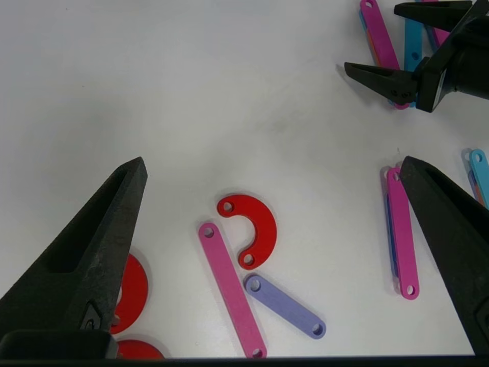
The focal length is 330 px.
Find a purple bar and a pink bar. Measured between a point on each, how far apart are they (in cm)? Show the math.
Purple bar: at (283, 307), depth ≈ 29.5 cm
Pink bar: at (232, 290), depth ≈ 28.5 cm
Gap across the image ≈ 5.0 cm
Depth gap = 29.5 - 28.5 = 1.0 cm
Distance = √(gap across the image² + depth gap²) = √(5.0² + 1.0²) = 5.1 cm
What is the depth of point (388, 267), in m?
0.328
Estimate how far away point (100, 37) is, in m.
0.300
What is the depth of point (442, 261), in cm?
9.9
